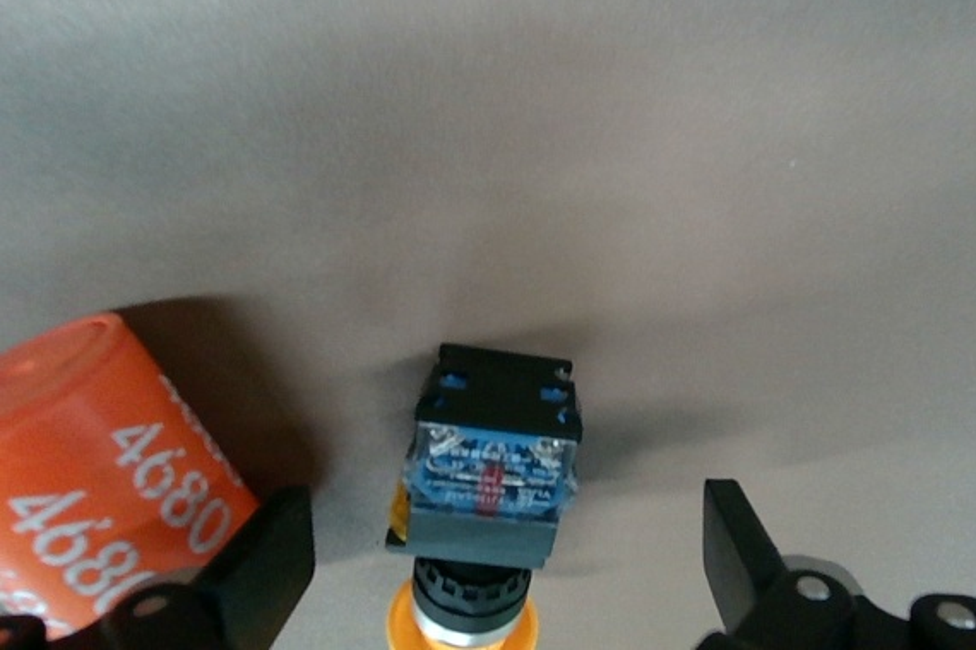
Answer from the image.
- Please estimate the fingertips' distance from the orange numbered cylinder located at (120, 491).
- about 84 mm
